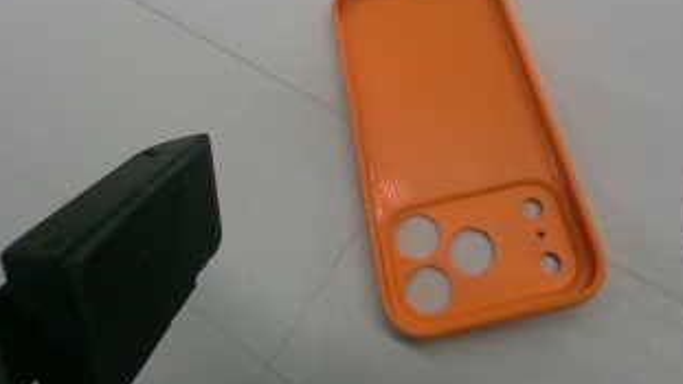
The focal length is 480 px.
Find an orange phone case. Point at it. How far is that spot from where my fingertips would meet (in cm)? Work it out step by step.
Where the fingertips would meet: pixel (445, 154), depth ≈ 11.2 cm
Orange phone case: pixel (462, 156), depth ≈ 19.0 cm
Forward = object depth - fingertip depth = 19.0 - 11.2 = 7.8 cm
Right of the fingertips ≈ 1.3 cm
Down from the fingertips ≈ 0.5 cm
Total distance = √(forward² + right² + down²) = √(7.8² + 1.3² + 0.5²) = 7.9 cm
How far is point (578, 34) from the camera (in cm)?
21.0
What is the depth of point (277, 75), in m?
0.214
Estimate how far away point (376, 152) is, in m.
0.195
